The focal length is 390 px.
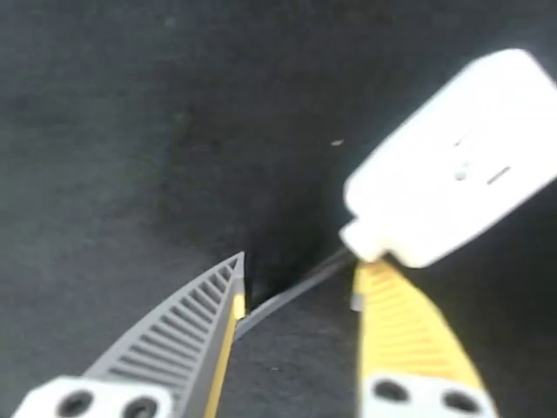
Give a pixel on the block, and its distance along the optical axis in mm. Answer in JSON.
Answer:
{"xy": [452, 187], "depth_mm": 89}

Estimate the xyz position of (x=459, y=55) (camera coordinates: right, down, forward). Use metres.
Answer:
(0.043, -0.034, 0.090)

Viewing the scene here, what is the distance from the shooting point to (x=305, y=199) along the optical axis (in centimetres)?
10.4

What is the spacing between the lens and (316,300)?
0.112 meters

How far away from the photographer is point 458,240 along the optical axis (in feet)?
0.304

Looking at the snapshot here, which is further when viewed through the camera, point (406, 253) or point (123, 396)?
point (406, 253)

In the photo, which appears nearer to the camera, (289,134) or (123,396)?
(123,396)

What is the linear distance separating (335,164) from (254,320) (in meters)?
0.051

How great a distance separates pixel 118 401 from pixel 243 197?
0.180 ft

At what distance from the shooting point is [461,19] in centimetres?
8.8

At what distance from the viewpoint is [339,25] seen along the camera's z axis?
0.300ft

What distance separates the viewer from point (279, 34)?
0.094m

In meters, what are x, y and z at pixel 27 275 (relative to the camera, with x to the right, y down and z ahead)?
(-0.074, 0.022, 0.121)

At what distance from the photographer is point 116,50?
99 mm

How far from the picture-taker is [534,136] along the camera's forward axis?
0.083 meters

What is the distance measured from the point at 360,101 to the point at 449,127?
21mm

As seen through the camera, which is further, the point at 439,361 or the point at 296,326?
the point at 296,326

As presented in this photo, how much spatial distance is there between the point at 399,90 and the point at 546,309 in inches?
2.77
